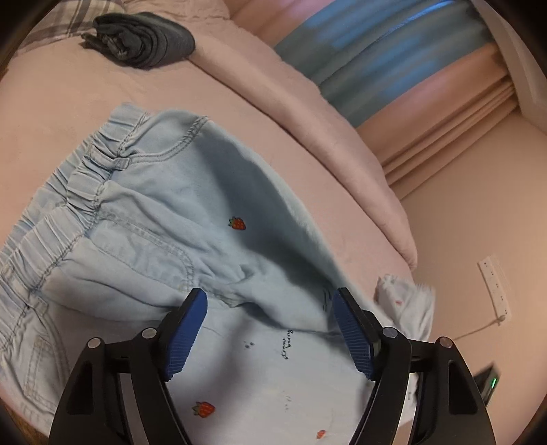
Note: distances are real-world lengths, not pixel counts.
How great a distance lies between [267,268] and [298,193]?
0.691ft

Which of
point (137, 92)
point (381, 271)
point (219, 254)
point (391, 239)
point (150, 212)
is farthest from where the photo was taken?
point (391, 239)

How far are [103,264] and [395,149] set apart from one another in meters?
1.670

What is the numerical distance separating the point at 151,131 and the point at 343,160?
0.521 metres

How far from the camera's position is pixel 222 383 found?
126mm

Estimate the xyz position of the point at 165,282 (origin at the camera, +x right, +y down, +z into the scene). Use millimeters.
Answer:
(-76, 35, 134)

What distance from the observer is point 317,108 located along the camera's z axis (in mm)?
686

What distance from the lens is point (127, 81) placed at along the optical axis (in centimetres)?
19.6

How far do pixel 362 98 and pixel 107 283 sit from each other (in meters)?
1.441

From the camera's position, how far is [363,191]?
598 millimetres

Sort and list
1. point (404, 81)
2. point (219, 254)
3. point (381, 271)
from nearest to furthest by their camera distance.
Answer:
point (219, 254), point (381, 271), point (404, 81)

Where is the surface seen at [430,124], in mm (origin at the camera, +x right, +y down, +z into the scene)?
(1179, -812, 1064)

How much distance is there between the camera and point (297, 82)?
73.3cm

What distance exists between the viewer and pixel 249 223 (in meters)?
0.171

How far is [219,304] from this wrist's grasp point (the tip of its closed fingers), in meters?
0.056

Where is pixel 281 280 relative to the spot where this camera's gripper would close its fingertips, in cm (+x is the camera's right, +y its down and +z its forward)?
(0.9, 0.6, 5.3)

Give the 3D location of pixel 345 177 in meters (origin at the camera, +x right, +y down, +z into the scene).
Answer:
(0.214, -0.165, 0.568)

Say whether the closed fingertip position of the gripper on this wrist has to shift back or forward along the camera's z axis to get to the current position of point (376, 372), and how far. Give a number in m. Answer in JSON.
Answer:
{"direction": "back", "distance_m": 0.073}

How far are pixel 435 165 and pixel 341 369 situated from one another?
71.16 inches

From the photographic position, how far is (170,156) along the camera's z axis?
14.9cm

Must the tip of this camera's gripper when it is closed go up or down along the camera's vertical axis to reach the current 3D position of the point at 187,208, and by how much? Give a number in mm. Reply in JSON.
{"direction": "up", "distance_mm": 55}

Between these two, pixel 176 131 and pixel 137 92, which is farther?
pixel 137 92

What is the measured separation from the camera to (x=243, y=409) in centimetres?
12.1

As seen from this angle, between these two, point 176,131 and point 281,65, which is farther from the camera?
point 281,65

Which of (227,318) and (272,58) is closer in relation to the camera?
(227,318)

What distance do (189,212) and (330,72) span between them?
4.246ft

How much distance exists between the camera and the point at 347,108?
1090 millimetres
